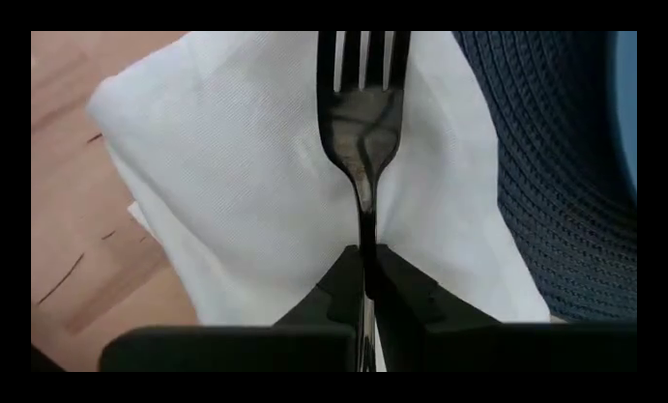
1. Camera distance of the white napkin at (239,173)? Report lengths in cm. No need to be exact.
12 cm
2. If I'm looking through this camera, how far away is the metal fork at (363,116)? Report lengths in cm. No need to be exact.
11 cm
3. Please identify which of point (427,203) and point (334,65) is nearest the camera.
Point (334,65)
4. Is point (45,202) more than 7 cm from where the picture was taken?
Yes
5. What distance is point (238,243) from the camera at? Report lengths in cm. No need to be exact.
13 cm
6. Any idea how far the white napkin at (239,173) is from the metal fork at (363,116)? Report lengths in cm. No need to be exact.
5 cm
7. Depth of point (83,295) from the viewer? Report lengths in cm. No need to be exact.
14 cm
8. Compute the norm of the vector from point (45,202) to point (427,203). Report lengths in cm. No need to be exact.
16 cm
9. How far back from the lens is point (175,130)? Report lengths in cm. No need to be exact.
12 cm
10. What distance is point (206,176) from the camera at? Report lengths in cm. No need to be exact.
12 cm
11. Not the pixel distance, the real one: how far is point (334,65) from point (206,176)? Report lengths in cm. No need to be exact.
6 cm
